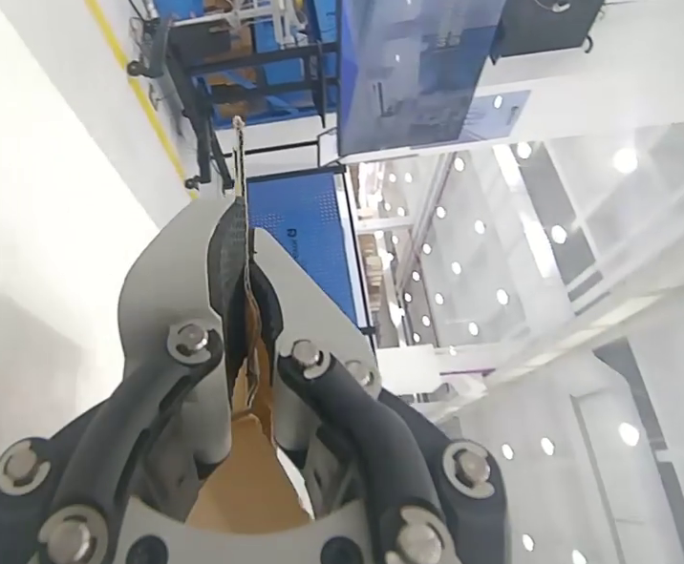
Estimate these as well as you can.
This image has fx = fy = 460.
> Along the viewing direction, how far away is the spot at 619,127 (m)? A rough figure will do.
Roughly 4.1 metres.
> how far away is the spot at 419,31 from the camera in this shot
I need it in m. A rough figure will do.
2.3 metres, roughly.
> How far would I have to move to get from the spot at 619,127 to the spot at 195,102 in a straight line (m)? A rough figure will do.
About 3.5 metres.
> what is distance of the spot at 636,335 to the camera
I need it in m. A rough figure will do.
Roughly 5.4 metres from the viewpoint.
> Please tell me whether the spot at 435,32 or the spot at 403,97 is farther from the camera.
The spot at 403,97 is more distant.
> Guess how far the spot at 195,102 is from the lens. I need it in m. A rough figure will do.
That's 2.6 metres.
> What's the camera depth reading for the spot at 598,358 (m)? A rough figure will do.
About 5.9 metres.
